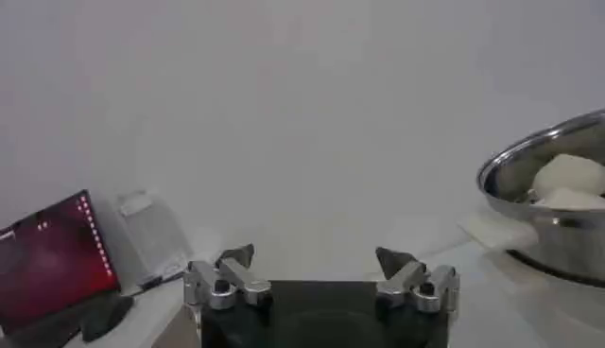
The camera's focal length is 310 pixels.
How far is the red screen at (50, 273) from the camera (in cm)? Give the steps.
Actual size ≈ 24.2 cm
Endpoints: (27, 216), (64, 308)
Size in the image = sqrt((64 - 27)^2 + (308 - 216)^2) = 99 px
Depth = focal length * actual size / size in the image = 310 * 24.2 / 99 = 75.8 cm
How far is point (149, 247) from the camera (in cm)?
70.4
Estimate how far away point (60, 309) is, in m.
0.727
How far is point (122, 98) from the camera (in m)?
0.691
